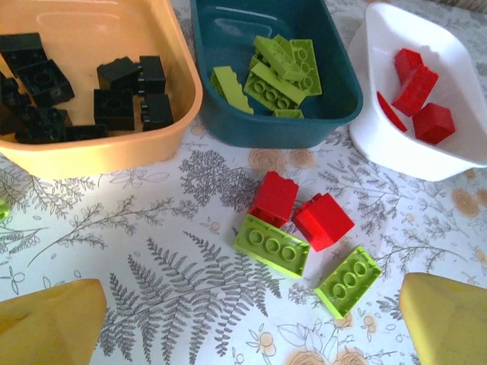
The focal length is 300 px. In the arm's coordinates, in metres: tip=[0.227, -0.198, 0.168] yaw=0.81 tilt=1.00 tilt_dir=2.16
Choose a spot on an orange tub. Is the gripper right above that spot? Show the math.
Orange tub: pixel (115, 156)
Spot straight below the gripper: (187, 324)
Offset right in the image ≈ -0.069 m
Offset up in the image ≈ 0.110 m
Image right, in the arm's axes = (cos(yaw), sin(yaw)) = (cos(0.81), sin(0.81)) = (0.689, 0.724)
Image up, in the arm's axes = (-sin(yaw), cos(yaw)) = (-0.724, 0.689)
Move = offset right × image right + offset up × image up = -0.069 × (0.689, 0.724) + 0.110 × (-0.724, 0.689) = (-0.127, 0.026) m
Target = tip + move = (0.227, -0.198) + (-0.127, 0.026) = (0.100, -0.172) m
Length of the move = √((-0.127)² + 0.026²) = 0.130 m
Lined up (within 0.02 m)? 0.130 ≥ 0.02, so no
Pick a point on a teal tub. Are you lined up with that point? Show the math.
Teal tub: pixel (282, 133)
Spot straight below the gripper: (187, 324)
Offset right in the image ≈ 0.068 m
Offset up in the image ≈ 0.159 m
Image right, in the arm's axes = (cos(yaw), sin(yaw)) = (cos(0.81), sin(0.81)) = (0.689, 0.724)
Image up, in the arm's axes = (-sin(yaw), cos(yaw)) = (-0.724, 0.689)
Move = offset right × image right + offset up × image up = 0.068 × (0.689, 0.724) + 0.159 × (-0.724, 0.689) = (-0.068, 0.159) m
Target = tip + move = (0.227, -0.198) + (-0.068, 0.159) = (0.159, -0.039) m
Length of the move = √((-0.068)² + 0.159²) = 0.173 m
Lined up (within 0.02 m)? 0.173 ≥ 0.02, so no
